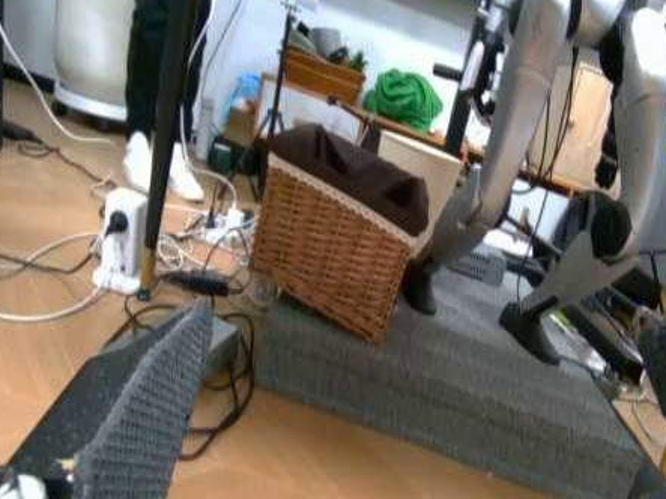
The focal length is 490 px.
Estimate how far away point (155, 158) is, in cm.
98.1
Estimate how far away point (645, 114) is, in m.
0.970
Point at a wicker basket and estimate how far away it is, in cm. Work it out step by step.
Pixel: (329, 250)
Opposite edges: (261, 212), (397, 291)
Apparent span = sqrt((397 - 261)^2 + (291 - 212)^2) = 157 px
Real span: about 28.5 cm
Distance = focal length * real span / apparent span = 490 * 28.5 / 157 = 88.9 cm
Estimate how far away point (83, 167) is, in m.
1.689
